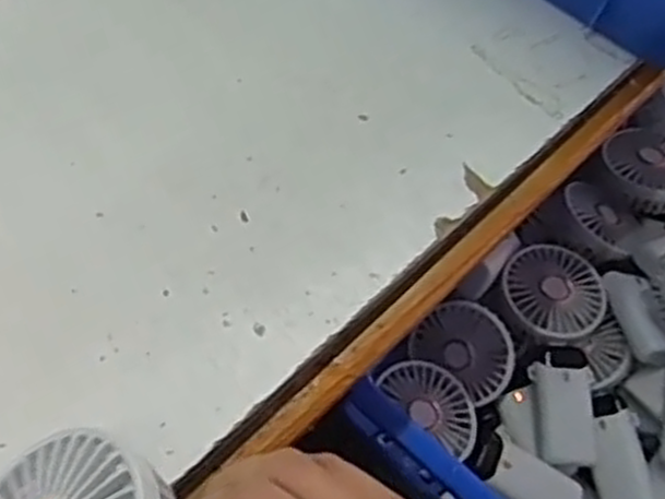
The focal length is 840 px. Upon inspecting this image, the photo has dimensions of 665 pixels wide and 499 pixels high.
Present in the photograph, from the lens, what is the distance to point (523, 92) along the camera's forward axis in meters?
0.53

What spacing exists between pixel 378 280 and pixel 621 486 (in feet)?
1.41

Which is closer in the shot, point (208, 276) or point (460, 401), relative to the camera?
point (208, 276)

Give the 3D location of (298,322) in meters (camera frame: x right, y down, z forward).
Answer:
(-0.019, 0.035, 0.437)

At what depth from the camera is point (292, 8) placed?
542 millimetres

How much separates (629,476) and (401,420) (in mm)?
266

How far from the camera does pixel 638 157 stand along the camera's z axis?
855mm

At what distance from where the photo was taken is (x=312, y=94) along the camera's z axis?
0.51m

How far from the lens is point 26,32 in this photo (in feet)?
1.63

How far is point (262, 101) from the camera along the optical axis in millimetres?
498

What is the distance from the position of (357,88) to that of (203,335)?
187 mm

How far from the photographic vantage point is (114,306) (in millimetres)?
423

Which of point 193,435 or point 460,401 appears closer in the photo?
point 193,435

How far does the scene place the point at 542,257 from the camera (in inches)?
31.85

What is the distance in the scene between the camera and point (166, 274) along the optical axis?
43.5 cm

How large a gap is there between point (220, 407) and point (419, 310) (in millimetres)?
137

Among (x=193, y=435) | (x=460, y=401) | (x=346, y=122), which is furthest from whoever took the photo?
(x=460, y=401)

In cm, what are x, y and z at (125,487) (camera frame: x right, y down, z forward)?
(-7.6, 8.4, 31.2)

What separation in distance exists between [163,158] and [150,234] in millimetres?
48

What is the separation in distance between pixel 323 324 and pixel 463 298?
0.37 meters

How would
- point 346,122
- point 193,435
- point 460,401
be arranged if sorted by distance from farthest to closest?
point 460,401 → point 346,122 → point 193,435

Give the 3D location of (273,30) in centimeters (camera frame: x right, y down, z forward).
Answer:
(-3.9, -14.4, 53.2)
